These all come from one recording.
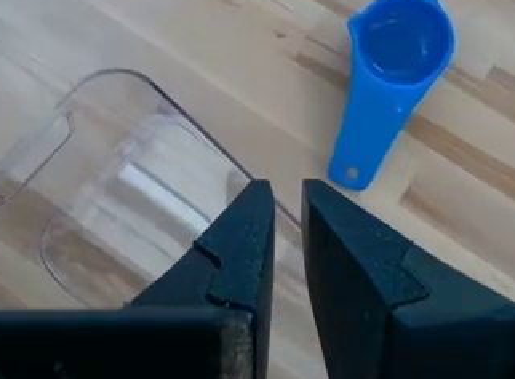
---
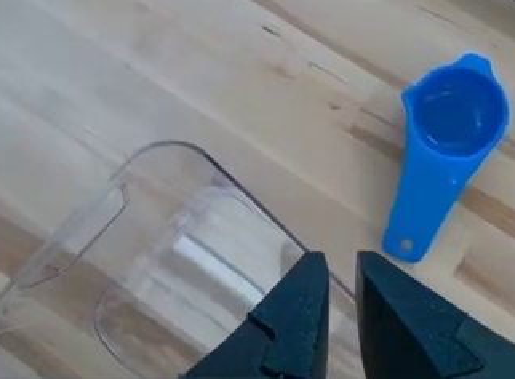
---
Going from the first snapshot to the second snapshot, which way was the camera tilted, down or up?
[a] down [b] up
[b] up

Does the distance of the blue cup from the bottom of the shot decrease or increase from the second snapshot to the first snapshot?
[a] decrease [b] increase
[b] increase

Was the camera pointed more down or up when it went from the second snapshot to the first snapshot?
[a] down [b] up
[a] down

